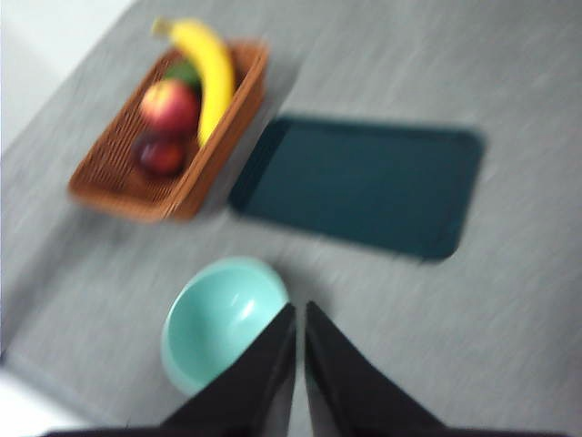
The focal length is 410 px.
Could you estimate how far the plum at (162, 155) is from the camera? (Unit: mm)
518 millimeters.
Quick check: how far is the teal bowl at (225, 319) from the plum at (162, 155)? (Unit: mm)
230 millimeters.
Tell me the distance between the surface at (227, 363) and the surface at (193, 233). (Unit: mm)
170 millimeters.
